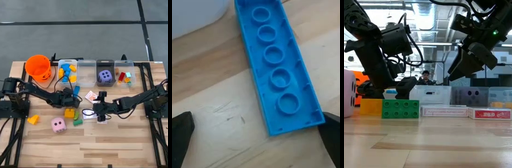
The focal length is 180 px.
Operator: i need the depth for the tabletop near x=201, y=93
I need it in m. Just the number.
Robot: 0.098
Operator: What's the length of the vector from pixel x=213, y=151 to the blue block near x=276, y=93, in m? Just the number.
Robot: 0.046
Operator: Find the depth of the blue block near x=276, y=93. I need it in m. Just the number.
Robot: 0.100
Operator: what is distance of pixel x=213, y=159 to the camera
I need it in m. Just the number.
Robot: 0.088
